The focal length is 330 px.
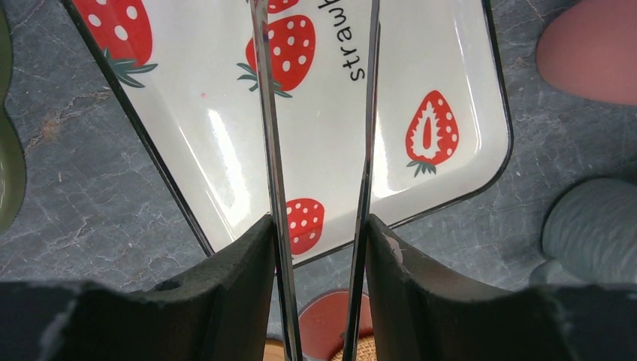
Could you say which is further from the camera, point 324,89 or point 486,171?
point 486,171

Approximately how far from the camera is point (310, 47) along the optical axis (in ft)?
0.776

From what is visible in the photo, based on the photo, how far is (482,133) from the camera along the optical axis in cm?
26.9

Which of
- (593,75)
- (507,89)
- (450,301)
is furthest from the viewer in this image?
(507,89)

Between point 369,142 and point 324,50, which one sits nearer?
point 324,50

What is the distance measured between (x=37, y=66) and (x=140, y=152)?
8.4 centimetres

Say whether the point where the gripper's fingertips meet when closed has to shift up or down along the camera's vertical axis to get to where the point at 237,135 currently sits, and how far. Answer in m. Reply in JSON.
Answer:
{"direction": "up", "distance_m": 0.053}

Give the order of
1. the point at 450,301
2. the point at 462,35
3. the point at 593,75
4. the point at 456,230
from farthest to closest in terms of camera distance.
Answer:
the point at 456,230 > the point at 462,35 > the point at 593,75 > the point at 450,301

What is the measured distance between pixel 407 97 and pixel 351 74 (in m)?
0.049

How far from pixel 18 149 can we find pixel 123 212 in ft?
0.266

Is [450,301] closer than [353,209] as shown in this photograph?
Yes

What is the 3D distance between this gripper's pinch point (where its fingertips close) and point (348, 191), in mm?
126

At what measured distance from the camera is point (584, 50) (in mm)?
214

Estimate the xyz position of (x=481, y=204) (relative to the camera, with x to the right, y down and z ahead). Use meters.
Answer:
(0.145, 0.021, 0.297)

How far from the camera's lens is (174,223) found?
0.871 feet

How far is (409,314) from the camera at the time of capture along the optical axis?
69mm

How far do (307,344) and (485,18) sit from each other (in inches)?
12.60

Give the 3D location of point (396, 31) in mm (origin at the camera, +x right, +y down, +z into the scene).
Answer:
(55, -111, 240)

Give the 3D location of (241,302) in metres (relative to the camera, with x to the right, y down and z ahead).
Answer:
(-0.020, 0.030, 0.081)

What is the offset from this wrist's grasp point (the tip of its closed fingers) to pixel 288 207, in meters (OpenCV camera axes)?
(-0.027, 0.003, 0.121)

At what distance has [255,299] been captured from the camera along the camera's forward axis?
0.095 meters

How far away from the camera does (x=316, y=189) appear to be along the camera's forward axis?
0.269m

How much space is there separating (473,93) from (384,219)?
0.126m

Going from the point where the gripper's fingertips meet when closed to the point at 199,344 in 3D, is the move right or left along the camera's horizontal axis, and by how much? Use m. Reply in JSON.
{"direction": "left", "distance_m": 0.020}

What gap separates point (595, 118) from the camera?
286 millimetres

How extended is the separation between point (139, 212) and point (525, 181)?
336mm

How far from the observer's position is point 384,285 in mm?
95
